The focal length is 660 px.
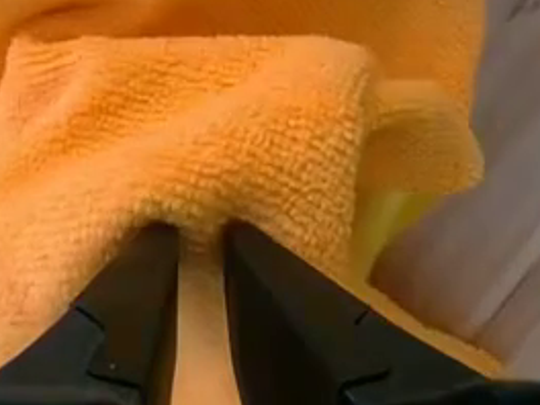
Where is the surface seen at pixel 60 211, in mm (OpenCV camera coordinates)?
(-35, 2, 107)

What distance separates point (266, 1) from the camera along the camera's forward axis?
5.46 inches

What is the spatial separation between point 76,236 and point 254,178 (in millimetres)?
30

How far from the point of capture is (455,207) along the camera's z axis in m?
0.216

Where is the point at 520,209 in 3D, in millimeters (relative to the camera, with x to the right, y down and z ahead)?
(73, 1, 216)

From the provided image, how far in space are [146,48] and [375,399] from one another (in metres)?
0.083

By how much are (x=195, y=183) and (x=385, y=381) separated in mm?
49

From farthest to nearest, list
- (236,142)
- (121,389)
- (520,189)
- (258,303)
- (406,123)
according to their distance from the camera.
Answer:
(520,189), (406,123), (236,142), (258,303), (121,389)

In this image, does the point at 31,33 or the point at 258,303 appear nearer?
the point at 258,303

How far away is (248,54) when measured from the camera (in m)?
0.124

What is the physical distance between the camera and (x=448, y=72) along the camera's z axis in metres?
0.160

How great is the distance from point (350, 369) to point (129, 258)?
0.036 meters

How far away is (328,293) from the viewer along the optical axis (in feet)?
0.267

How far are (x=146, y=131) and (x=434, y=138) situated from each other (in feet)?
0.201

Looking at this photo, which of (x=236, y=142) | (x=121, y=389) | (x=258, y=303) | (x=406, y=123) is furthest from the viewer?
(x=406, y=123)

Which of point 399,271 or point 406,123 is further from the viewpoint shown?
point 399,271

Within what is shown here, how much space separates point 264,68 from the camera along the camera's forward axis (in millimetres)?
121

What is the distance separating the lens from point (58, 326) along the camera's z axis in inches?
2.73

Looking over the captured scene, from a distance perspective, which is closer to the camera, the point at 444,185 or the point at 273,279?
the point at 273,279

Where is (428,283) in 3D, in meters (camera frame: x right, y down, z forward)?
(0.048, 0.025, 0.223)

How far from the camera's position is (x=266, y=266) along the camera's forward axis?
89mm

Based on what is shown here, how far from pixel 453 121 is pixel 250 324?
0.075 meters

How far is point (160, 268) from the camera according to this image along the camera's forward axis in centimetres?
8.6
